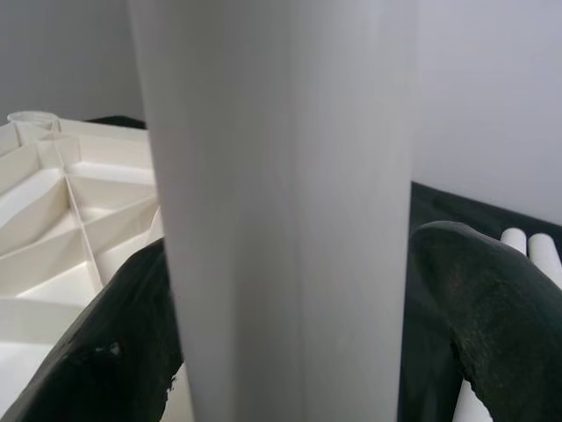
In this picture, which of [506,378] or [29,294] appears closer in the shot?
[506,378]

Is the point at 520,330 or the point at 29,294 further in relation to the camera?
the point at 29,294

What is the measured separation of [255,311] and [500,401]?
48mm

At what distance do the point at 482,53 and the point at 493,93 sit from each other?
52 millimetres

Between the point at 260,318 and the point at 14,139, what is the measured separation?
513 millimetres

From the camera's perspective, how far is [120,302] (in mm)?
65

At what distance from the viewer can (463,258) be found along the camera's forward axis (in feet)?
0.253

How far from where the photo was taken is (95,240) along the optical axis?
0.314 metres

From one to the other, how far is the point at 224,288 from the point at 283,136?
28mm

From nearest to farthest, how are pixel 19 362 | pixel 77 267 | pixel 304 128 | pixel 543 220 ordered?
pixel 304 128 → pixel 19 362 → pixel 77 267 → pixel 543 220

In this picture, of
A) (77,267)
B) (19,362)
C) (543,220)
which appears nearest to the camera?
(19,362)

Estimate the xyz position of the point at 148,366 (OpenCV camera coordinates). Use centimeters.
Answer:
(-2.4, 2.9, 6.4)

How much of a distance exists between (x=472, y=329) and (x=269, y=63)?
0.062 meters

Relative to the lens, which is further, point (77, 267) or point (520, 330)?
point (77, 267)

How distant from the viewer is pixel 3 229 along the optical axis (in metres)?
0.315

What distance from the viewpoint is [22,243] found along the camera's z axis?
303 millimetres

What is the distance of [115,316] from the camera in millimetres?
63

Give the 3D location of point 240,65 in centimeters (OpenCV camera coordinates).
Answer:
(-0.6, -1.9, 4.9)

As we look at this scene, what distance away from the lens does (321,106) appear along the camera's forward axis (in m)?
0.051

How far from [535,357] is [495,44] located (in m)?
0.482

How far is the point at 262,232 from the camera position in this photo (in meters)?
0.056

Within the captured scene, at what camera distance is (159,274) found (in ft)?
0.233

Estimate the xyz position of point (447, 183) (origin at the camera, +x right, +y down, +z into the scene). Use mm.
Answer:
(238, -33, 508)
